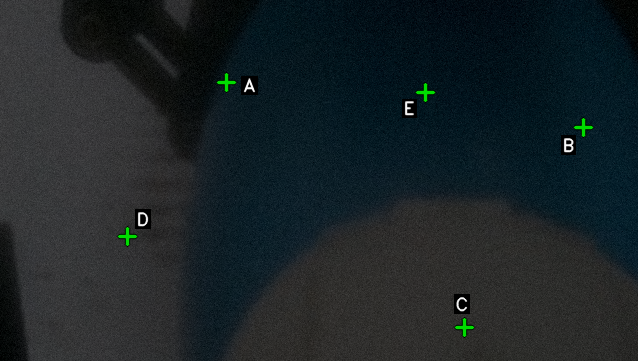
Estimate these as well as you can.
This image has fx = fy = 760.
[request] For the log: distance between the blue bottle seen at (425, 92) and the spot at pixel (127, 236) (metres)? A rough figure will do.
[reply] 0.28
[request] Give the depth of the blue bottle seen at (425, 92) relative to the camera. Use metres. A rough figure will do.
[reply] 0.07
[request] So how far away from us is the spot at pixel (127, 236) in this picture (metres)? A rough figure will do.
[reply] 0.34
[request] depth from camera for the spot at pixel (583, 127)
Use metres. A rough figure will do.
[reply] 0.07
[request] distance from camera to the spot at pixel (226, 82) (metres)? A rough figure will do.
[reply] 0.07
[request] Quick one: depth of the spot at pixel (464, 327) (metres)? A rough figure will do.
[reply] 0.05
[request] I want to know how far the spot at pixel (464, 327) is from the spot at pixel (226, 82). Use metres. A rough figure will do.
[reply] 0.04
